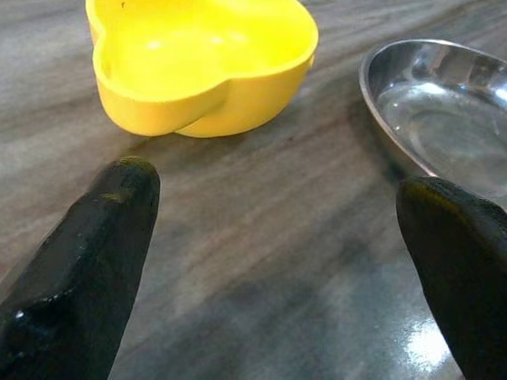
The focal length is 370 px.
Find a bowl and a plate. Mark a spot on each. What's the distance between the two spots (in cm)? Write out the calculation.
Bowl: pixel (198, 44), depth ≈ 21.6 cm
Plate: pixel (461, 126), depth ≈ 23.2 cm
Difference across the image ≈ 17.0 cm
Depth difference = 23.2 − 21.6 = 1.6 cm
Straight-line distance = √(difference across the image² + depth difference²) = √(17.0² + 1.6²) = 17.1 cm
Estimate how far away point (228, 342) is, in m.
0.129
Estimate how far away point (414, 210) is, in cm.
9.3
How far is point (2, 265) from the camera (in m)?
0.131
